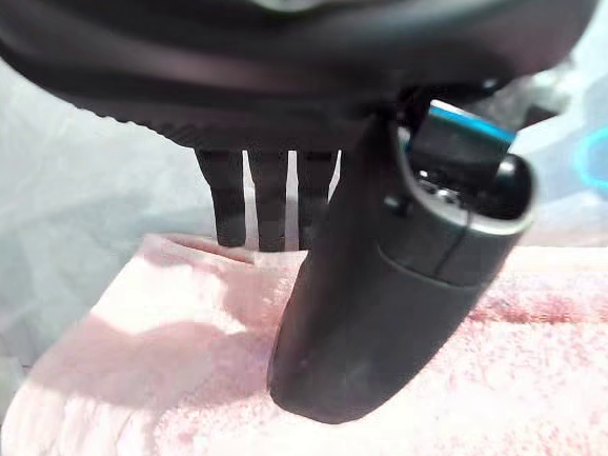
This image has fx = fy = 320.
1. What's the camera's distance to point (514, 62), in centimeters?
Approx. 4.3 centimeters.
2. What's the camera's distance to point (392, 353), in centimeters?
Approx. 6.3 centimeters.
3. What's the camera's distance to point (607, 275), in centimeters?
Approx. 11.2 centimeters.
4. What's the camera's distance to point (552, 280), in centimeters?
Approx. 11.6 centimeters.
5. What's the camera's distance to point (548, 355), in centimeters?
Approx. 10.8 centimeters.
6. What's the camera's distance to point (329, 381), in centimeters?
Approx. 7.6 centimeters.
